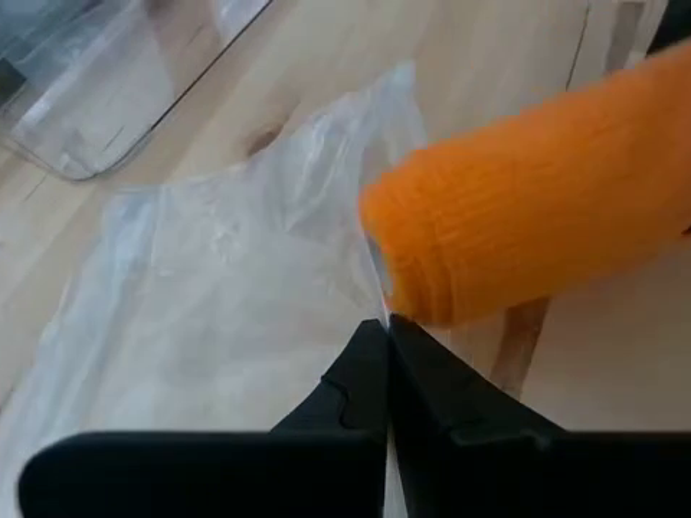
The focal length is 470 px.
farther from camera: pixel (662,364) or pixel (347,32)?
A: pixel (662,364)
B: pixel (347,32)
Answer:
B
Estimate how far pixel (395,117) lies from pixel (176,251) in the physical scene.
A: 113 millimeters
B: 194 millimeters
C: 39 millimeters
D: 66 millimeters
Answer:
A
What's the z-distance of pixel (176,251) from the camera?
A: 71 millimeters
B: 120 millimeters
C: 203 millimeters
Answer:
C
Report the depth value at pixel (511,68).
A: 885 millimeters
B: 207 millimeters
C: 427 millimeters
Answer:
B
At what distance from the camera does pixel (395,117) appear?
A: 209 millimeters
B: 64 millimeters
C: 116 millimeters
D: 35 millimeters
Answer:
A
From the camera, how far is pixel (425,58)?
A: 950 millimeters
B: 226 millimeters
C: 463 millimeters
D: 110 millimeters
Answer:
B
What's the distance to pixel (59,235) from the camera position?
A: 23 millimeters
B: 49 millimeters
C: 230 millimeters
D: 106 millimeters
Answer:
C
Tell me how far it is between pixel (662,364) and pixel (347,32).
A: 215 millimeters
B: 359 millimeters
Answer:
A
